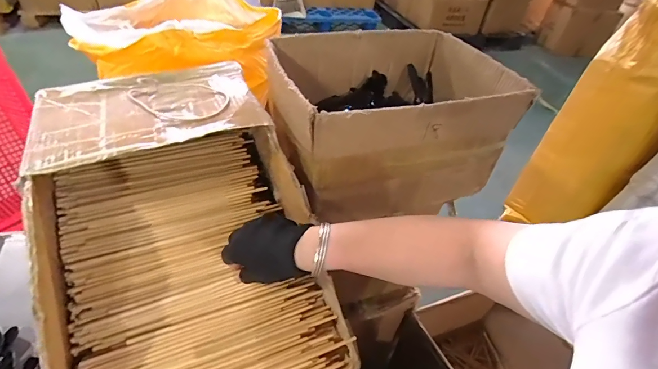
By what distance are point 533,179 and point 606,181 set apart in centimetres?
25.0

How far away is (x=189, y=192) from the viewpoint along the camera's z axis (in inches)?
20.43

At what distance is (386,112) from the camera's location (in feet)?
1.543

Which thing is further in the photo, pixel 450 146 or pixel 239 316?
pixel 450 146

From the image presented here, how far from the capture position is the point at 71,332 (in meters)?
0.422

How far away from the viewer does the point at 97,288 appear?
1.427 feet

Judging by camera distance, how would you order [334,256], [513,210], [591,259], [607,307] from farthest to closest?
[513,210], [334,256], [591,259], [607,307]

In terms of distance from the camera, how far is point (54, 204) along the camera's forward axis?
18.06 inches

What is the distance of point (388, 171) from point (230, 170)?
0.238 metres

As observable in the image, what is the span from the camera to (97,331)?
0.422 m

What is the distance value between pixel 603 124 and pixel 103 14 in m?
1.518

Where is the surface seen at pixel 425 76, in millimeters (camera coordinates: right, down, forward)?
(205, -229, 777)

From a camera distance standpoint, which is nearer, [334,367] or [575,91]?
[334,367]

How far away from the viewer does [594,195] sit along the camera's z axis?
146.1cm

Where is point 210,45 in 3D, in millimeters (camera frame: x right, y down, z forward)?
(-212, -249, 654)

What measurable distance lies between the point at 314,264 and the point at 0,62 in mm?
1288

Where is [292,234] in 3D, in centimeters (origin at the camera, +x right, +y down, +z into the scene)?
(-4.4, 6.0, 44.0)

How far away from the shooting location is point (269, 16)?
0.789 m

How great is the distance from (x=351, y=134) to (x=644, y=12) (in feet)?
3.945

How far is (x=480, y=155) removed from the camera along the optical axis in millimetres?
602

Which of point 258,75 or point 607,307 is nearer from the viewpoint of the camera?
point 607,307

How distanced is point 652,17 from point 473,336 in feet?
3.477

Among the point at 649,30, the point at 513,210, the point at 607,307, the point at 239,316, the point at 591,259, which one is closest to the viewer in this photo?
the point at 607,307
